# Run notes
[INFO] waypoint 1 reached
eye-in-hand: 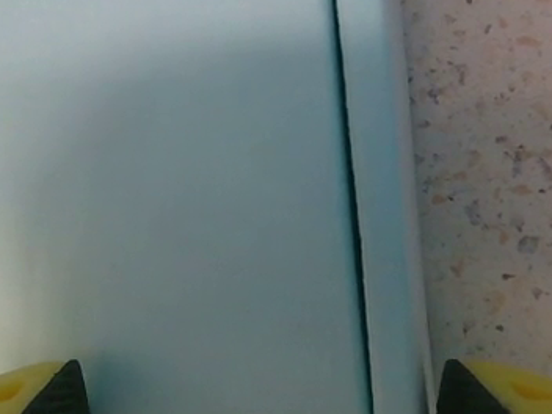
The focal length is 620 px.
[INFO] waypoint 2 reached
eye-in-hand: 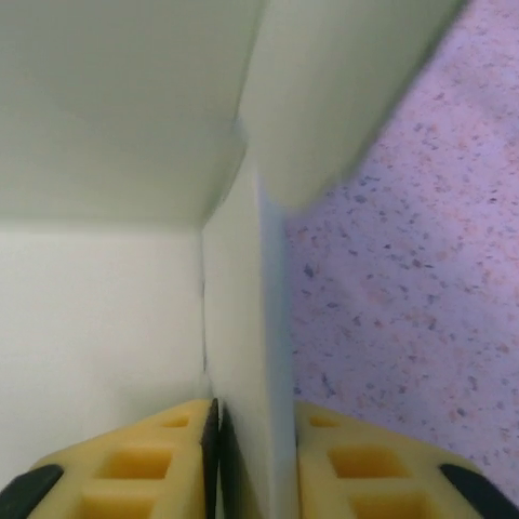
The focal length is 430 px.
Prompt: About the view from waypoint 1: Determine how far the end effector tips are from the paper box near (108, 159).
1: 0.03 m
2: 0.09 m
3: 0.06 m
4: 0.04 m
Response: 4

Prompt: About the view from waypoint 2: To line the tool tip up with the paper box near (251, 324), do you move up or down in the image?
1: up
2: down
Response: 1

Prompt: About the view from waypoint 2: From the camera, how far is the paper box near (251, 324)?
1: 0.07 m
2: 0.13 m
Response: 1

